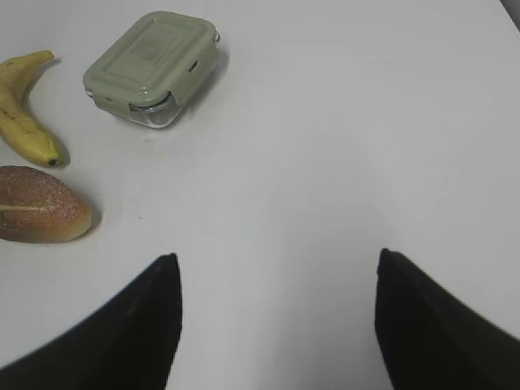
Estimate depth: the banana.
43.8 cm

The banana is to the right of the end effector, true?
No

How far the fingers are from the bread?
30.8 cm

